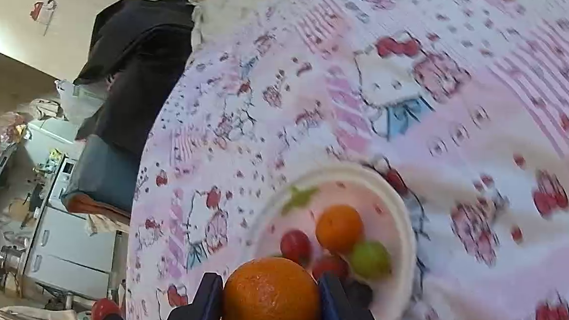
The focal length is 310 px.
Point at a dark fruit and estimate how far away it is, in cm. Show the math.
Position in the image: (294, 245)
Edges: (281, 239), (311, 252)
Apparent size = √((311 − 281)² + (252 − 239)²) = 33 px
Actual size ≈ 3.2 cm
Distance = focal length × actual size / apparent size = 310 × 3.2 / 33 = 30.1 cm
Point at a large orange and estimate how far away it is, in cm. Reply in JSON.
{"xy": [272, 306], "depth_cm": 10.1}
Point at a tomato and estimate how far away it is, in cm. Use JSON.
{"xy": [104, 306], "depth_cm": 22.4}
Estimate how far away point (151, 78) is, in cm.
90.8
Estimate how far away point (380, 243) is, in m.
0.242
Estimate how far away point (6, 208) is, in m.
2.242
